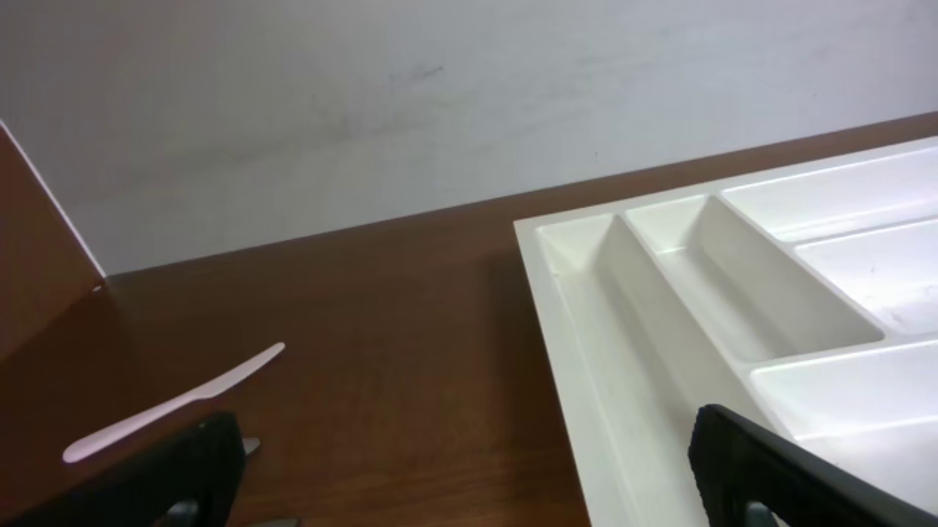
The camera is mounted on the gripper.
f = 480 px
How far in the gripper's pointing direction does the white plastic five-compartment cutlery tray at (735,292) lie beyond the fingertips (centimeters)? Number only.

24.8

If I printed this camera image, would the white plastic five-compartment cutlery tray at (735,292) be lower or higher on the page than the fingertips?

Higher.

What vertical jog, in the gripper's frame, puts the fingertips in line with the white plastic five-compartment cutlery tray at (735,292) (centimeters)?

down by 10.7

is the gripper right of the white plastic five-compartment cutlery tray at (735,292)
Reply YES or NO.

NO.

